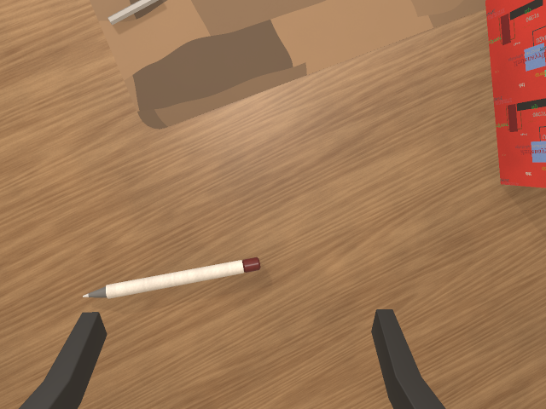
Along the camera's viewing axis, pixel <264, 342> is 265 mm out.
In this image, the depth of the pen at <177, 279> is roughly 243 mm.
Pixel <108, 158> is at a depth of 238 mm.
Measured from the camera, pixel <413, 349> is 283 mm away.
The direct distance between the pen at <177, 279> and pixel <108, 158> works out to 82 mm.
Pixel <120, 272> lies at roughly 246 mm from the camera.
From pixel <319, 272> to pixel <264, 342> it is 58 mm.
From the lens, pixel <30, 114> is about 229 mm away.
